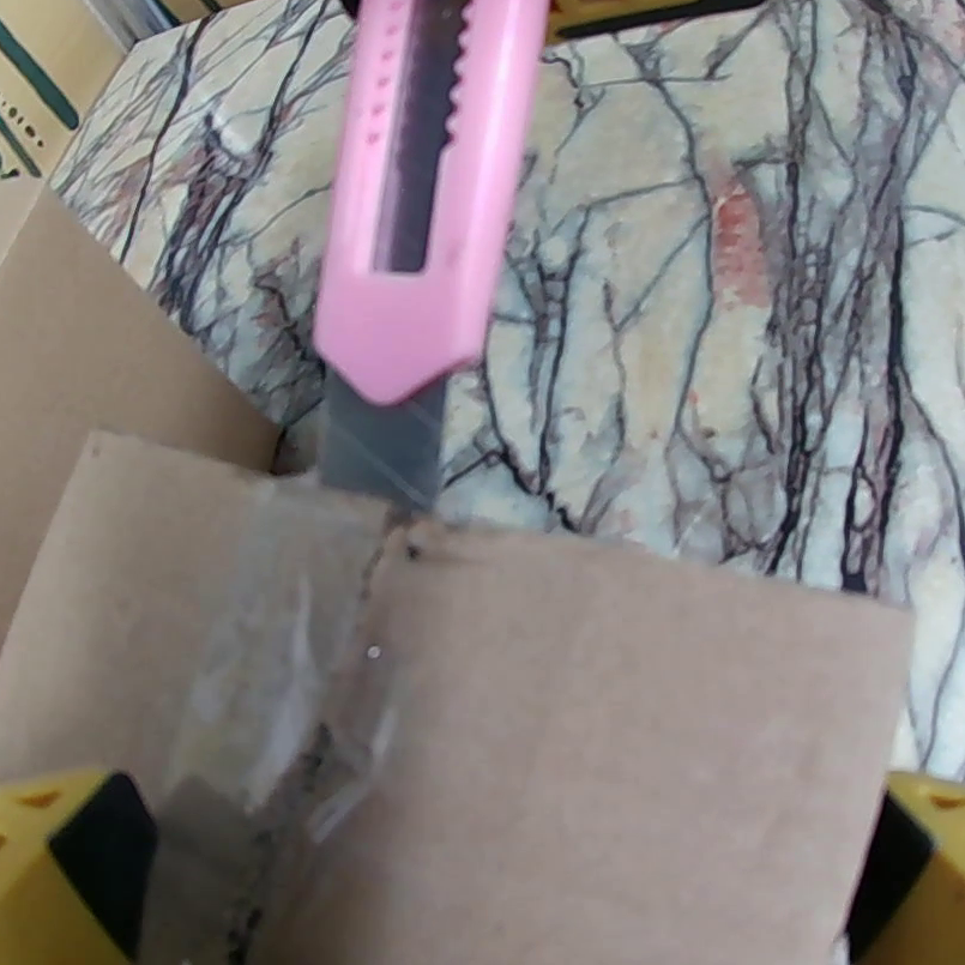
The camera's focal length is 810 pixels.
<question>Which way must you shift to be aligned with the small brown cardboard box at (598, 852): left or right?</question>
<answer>right</answer>
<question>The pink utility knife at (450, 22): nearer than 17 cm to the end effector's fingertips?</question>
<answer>yes</answer>
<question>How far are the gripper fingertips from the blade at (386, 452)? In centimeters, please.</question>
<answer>around 4.6 cm</answer>
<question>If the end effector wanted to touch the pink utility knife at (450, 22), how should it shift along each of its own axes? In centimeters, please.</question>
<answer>right by 0.1 cm, up by 8.8 cm, forward by 5.8 cm</answer>
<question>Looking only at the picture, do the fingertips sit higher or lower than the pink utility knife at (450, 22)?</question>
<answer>lower</answer>
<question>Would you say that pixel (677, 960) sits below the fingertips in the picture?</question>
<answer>yes</answer>
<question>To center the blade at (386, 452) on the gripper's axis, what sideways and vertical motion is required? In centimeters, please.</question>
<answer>left by 0.8 cm, up by 3.3 cm</answer>
